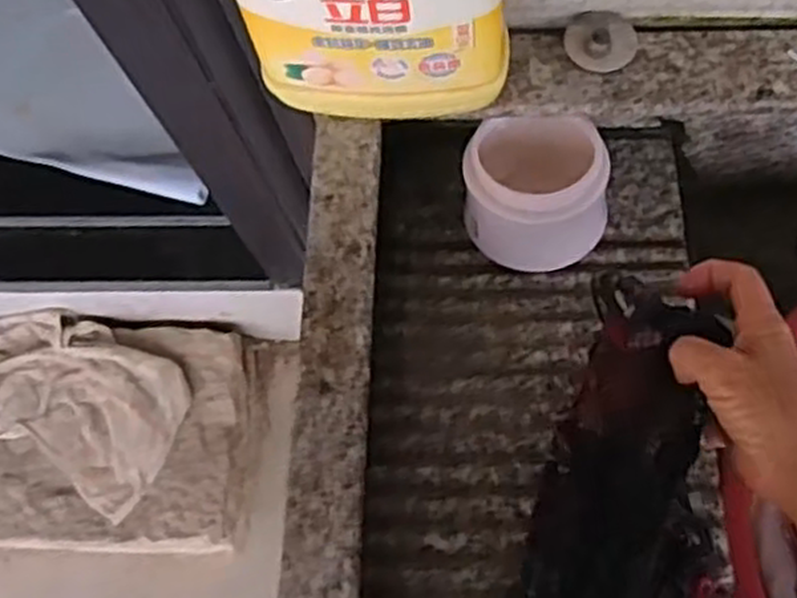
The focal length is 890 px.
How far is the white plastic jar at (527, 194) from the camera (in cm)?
60.3
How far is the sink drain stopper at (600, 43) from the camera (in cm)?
57.6
